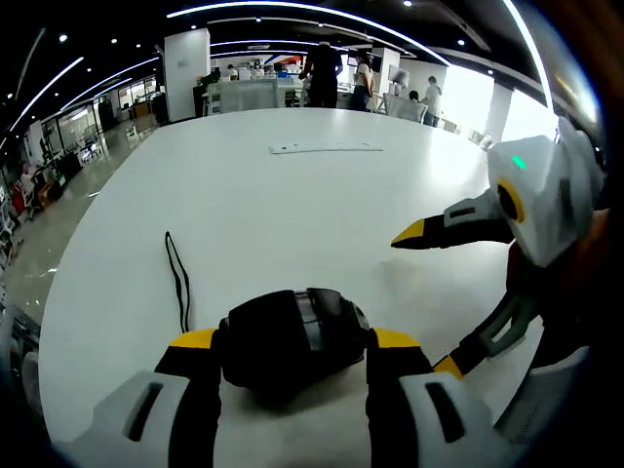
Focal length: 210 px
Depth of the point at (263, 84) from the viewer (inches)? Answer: around 48.5 in
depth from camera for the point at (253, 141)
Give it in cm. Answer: around 46.7 cm
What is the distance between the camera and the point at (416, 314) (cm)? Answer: around 17.4 cm
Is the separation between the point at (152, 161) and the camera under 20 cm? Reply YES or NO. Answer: NO
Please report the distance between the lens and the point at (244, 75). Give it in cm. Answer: around 381.6 cm
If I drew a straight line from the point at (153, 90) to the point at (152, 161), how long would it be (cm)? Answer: around 572.4 cm
